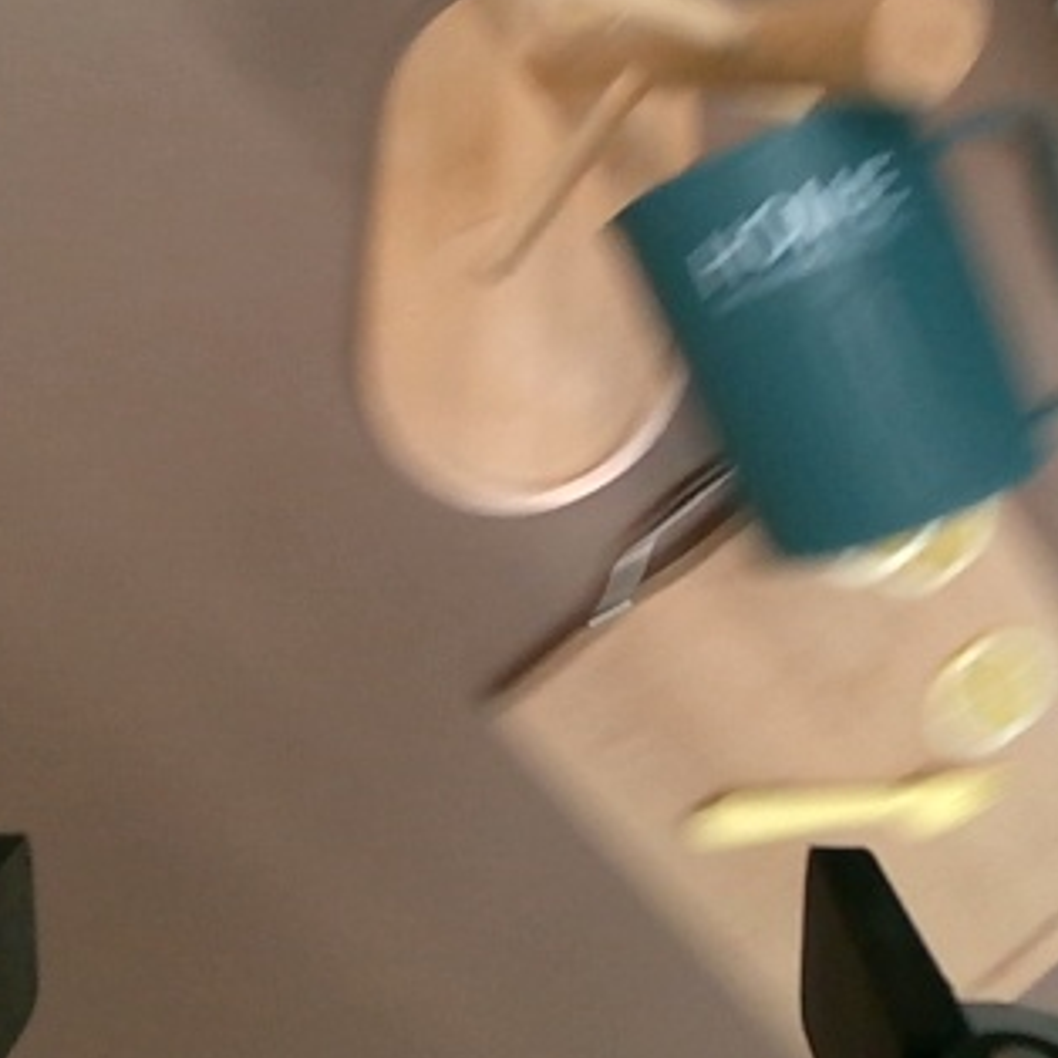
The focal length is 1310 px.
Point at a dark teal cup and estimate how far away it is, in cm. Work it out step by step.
Location: (803, 257)
Edges: (810, 116), (987, 498)
Size in pixels = √((987 - 810)² + (498 - 116)²) = 421 px
Actual size ≈ 9.8 cm
Depth = focal length × actual size / size in pixels = 1310 × 9.8 / 421 = 30.5 cm
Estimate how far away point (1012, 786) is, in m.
0.652
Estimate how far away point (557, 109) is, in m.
0.525
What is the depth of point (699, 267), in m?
0.299
